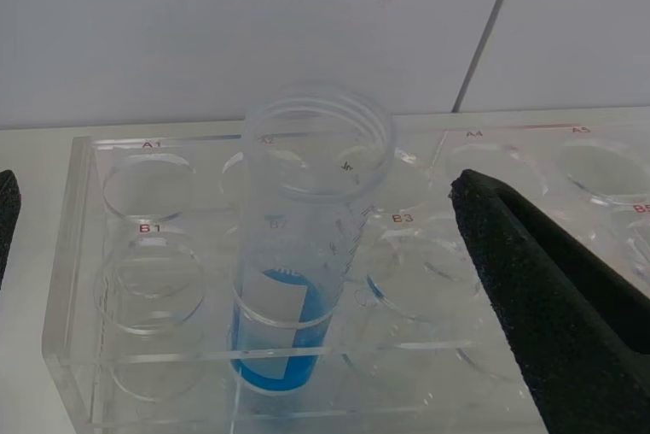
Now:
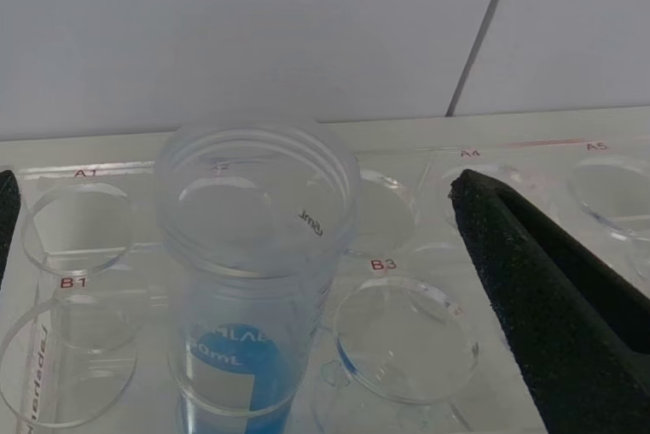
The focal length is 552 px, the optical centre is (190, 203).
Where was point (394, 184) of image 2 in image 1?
[410, 158]
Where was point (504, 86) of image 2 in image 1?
[501, 77]
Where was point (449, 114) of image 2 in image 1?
[455, 108]
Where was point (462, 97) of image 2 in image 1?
[465, 86]
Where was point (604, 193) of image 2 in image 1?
[586, 169]
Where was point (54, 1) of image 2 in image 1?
out of view
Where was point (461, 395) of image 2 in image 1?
[468, 321]
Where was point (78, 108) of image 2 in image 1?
[134, 90]
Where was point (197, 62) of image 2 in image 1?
[240, 51]
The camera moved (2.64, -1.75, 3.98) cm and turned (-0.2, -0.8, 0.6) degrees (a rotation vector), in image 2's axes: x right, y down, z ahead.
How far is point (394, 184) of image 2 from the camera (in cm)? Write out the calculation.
In image 1: (410, 158)
Lens distortion: small
Corrected for the turn = (410, 158) rotated by (0.2, 0.8, -0.6) degrees = (419, 153)
Parallax in y = 153 - 184 = -31 px
Pixels from centre = 153 - 203 = -50 px
Depth = (focal length * move down - pixels from centre * move ahead) / parallax = (552 * (-1.75) - (-50) * 3.98) / (-31) = (-966 - (-199)) / (-31) = -767 / (-31) = 24.7 cm
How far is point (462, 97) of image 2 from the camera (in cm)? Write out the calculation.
In image 1: (465, 86)
Lens distortion: small
Corrected for the turn = (465, 86) rotated by (0.2, 0.8, -0.6) degrees = (474, 80)
Parallax in y = 80 - 97 = -17 px
Pixels from centre = 80 - 203 = -123 px
Depth = (focal length * move down - pixels from centre * move ahead) / parallax = (552 * (-1.75) - (-123) * 3.98) / (-17) = (-966 - (-489.54)) / (-17) = -476.46 / (-17) = 28.0 cm
